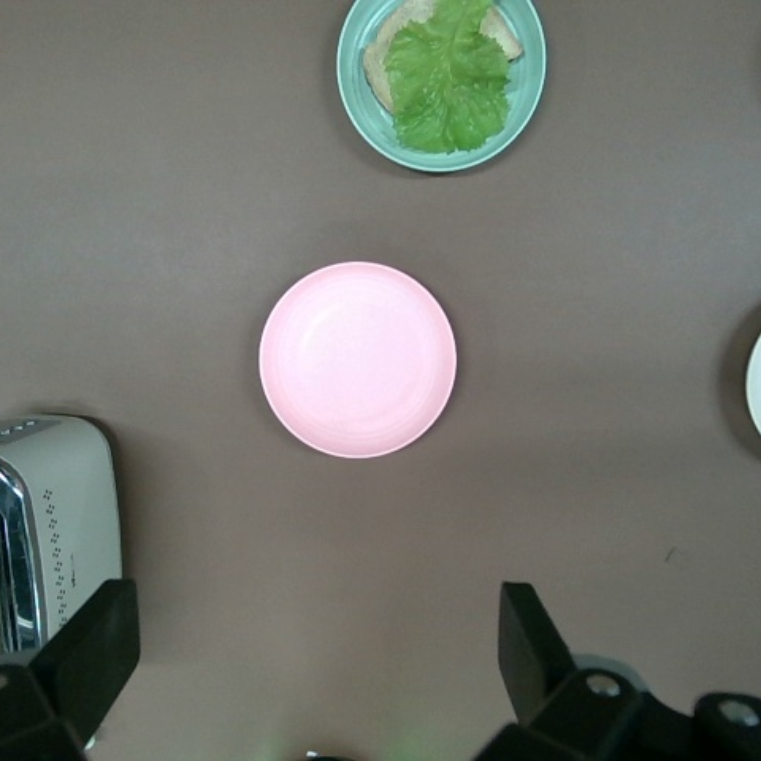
(1) quick check: the toaster seen at <22, 487> left or right of the tool tip
Answer in a sentence.
Solution: The toaster seen at <22, 487> is positioned to the gripper's left.
(2) if the hand moves 0.2 meters straight ahead, does it still fall short of the toaster seen at <22, 487>
Return a boolean.
Solution: True
